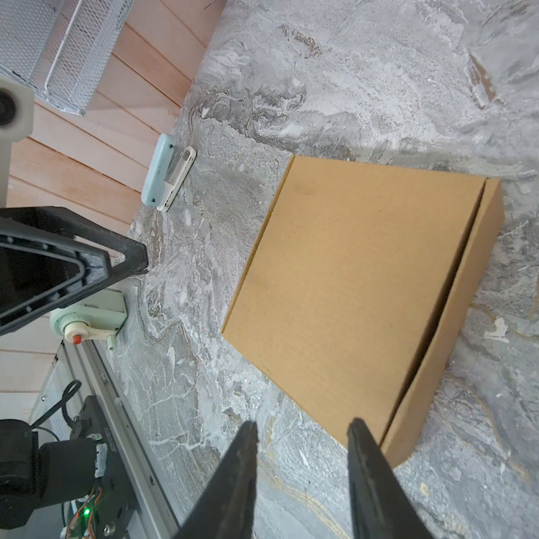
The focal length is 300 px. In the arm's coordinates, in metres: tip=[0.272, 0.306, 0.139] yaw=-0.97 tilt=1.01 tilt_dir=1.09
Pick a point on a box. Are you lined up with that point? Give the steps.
Box: pixel (368, 259)
Going straight down, the gripper lands at: (395, 423)
Error right in the picture ≈ -0.005 m
Error up in the picture ≈ 0.081 m
Picture right, in the arm's axes = (cos(yaw), sin(yaw)) = (cos(-0.97), sin(-0.97)) = (0.565, -0.825)
Picture up, in the arm's axes = (-sin(yaw), cos(yaw)) = (0.825, 0.565)
Move = error right * picture right + error up * picture up = -0.005 * (0.565, -0.825) + 0.081 * (0.825, 0.565) = (0.064, 0.050) m
Goal = tip + move = (0.272, 0.306) + (0.064, 0.050) = (0.336, 0.356) m
Distance to move = sqrt(0.064^2 + 0.050^2) = 0.081 m
Lined up (within 0.02 m)? 0.081 >= 0.02, so no
